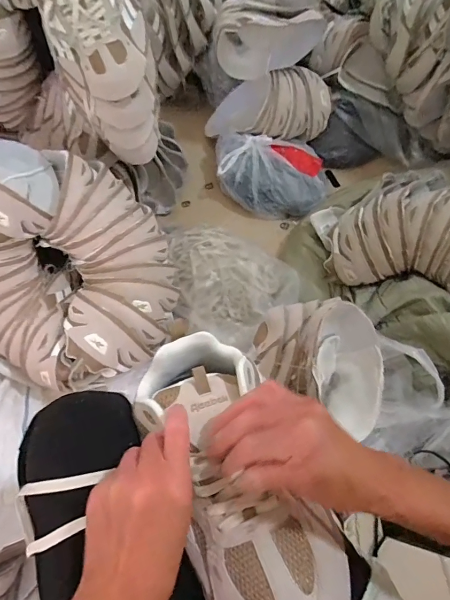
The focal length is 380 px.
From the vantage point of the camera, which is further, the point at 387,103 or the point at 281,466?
the point at 387,103

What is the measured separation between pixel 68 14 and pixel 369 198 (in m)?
0.57

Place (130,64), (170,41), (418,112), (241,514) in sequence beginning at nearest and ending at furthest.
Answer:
(241,514), (130,64), (418,112), (170,41)

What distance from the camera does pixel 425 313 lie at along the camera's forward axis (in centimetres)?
66.1

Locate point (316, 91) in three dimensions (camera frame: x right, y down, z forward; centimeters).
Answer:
(21.4, -48.6, 89.4)

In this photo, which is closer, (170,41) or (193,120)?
(170,41)

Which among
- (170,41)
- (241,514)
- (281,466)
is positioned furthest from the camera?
(170,41)

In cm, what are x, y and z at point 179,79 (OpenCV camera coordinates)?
(-12.1, -58.9, 102.6)

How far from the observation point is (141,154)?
0.76 m

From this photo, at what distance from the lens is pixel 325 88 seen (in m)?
0.90

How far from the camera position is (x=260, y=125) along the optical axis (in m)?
0.89

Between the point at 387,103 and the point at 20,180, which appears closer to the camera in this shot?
the point at 20,180

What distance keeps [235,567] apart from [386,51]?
3.585 feet

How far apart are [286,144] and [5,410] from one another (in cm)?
80.4

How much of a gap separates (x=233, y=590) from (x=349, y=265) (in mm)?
552

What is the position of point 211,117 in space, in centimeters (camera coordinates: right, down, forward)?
(-3.7, -49.3, 103.5)

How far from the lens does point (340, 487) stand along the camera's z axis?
24.5cm

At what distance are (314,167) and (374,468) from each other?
0.78 m

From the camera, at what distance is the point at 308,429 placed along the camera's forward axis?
243 mm

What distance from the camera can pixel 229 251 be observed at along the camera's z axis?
2.615 feet

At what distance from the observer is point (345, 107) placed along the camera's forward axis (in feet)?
3.10

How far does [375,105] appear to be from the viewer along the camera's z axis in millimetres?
943

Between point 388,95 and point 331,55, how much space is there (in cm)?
18.6
